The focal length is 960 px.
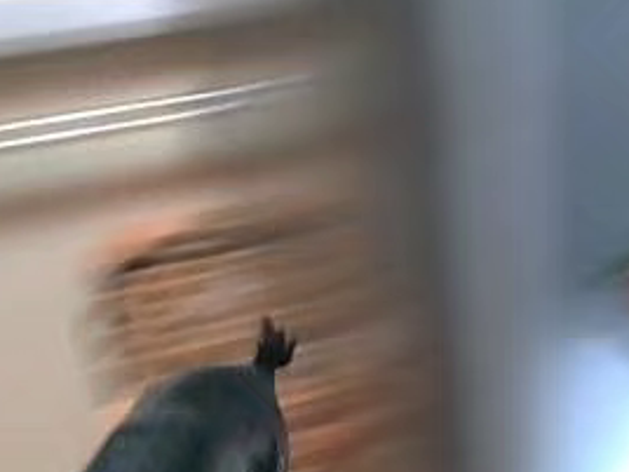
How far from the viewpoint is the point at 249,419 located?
8.4 centimetres

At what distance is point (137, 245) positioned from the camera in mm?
651

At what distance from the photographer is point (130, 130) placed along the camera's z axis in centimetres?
62.9

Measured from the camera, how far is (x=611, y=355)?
349 millimetres

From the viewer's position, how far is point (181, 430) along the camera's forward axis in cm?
7.7

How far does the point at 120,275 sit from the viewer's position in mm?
638
